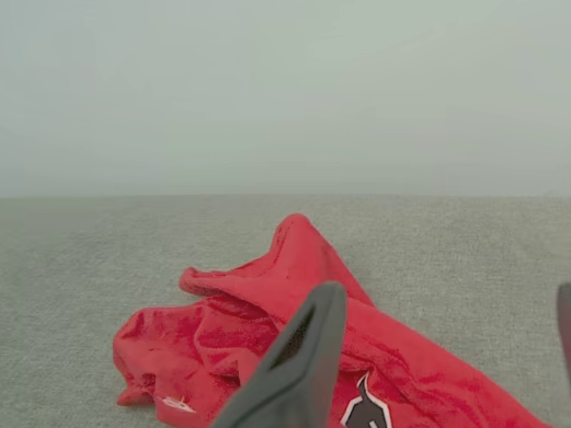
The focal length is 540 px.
What's the camera-distance offset of the spot at [72, 33] beyond the spot at [290, 23]?
11 centimeters
